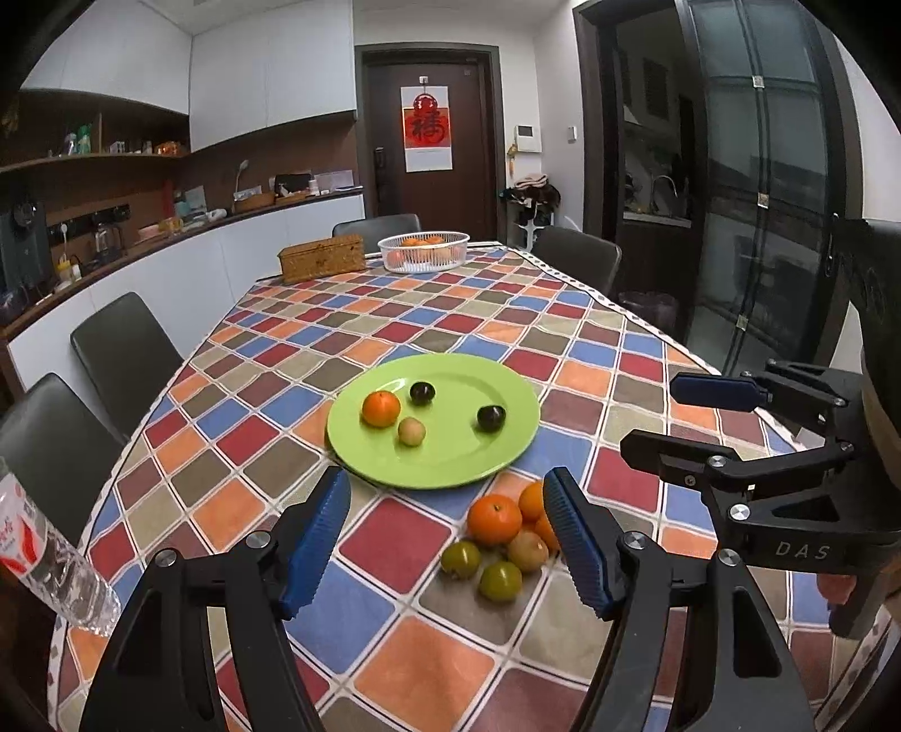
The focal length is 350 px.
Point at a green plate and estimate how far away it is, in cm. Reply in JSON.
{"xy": [455, 453], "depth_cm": 32.3}
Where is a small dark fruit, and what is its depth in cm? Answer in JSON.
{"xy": [493, 415], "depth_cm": 33.4}
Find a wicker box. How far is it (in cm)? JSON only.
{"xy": [336, 255], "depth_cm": 92.5}
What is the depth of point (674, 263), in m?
2.062
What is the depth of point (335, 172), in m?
1.821
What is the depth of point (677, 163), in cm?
208.3
